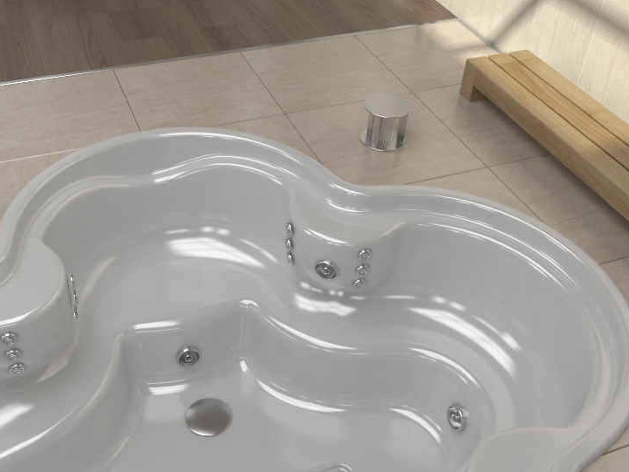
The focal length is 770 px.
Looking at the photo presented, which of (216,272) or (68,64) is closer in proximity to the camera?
(216,272)

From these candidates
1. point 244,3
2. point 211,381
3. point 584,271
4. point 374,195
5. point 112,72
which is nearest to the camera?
point 584,271

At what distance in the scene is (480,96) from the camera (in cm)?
282

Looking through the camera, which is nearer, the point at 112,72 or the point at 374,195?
the point at 374,195

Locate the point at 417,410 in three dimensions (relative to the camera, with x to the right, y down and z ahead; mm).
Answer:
(329, 559, 2516)

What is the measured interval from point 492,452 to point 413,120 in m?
1.30

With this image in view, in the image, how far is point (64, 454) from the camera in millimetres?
2146

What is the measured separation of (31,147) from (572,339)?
1722 millimetres

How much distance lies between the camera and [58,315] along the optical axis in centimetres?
203

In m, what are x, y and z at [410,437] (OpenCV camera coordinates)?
(0.30, 0.63, 2.46)

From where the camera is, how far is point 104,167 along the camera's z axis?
8.07 feet

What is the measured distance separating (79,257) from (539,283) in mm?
1418

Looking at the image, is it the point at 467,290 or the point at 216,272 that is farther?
the point at 216,272

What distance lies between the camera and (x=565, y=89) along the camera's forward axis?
2.64 m

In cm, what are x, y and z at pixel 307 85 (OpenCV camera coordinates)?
(-3, -56, 284)

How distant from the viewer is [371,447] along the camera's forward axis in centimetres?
242

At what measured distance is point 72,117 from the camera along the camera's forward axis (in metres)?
2.58

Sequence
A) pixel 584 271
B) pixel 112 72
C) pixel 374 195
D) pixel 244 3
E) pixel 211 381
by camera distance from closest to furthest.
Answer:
pixel 584 271
pixel 374 195
pixel 211 381
pixel 112 72
pixel 244 3

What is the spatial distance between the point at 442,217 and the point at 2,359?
1315mm

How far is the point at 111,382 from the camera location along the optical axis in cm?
226

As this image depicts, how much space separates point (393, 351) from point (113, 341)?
33.9 inches

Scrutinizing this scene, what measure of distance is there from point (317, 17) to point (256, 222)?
3.71 ft

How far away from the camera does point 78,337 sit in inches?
91.9
